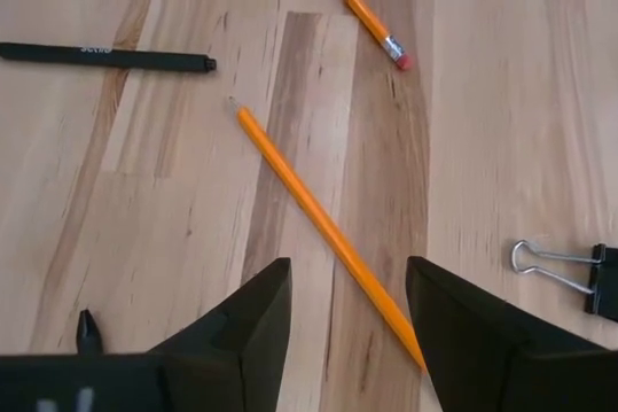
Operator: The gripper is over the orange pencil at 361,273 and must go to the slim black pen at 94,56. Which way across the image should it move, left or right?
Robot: Left
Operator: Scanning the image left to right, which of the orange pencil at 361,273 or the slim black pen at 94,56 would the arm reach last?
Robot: The orange pencil
